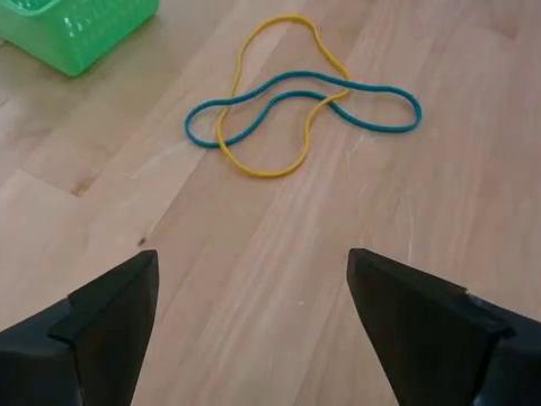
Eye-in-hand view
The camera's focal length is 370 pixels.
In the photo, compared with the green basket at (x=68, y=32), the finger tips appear lower.
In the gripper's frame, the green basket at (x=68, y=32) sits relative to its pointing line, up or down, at 79 mm up.
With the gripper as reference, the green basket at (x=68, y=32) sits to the left.
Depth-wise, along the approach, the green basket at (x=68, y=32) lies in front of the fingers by 140 mm.
